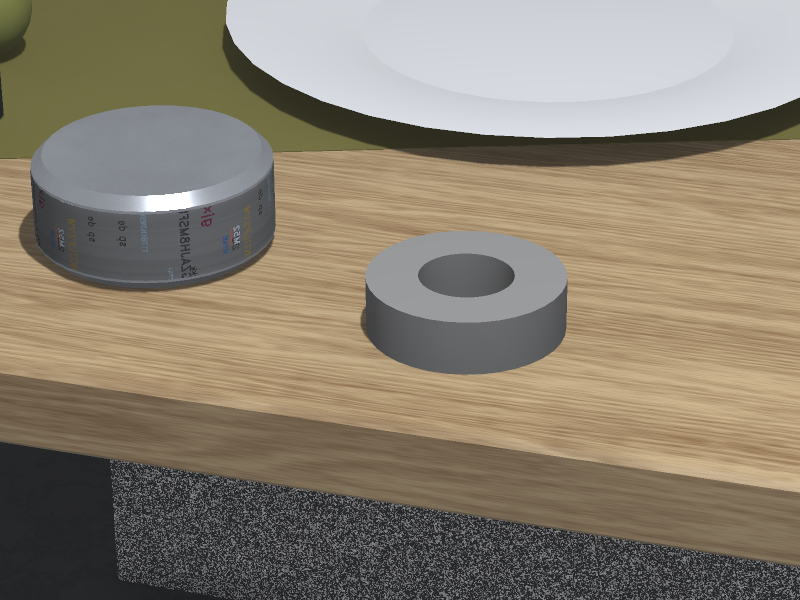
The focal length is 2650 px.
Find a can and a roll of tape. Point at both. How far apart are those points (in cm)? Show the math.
Can: at (153, 196), depth ≈ 89.3 cm
Roll of tape: at (466, 302), depth ≈ 85.8 cm
Difference in the image plane ≈ 11.1 cm
Depth difference = 89.3 - 85.8 = 3.5 cm
Total distance = √(difference in the image plane² + depth difference²) = √(11.1² + 3.5²) = 11.6 cm
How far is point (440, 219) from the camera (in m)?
0.956
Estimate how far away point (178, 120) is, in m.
0.949
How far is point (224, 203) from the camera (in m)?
0.901
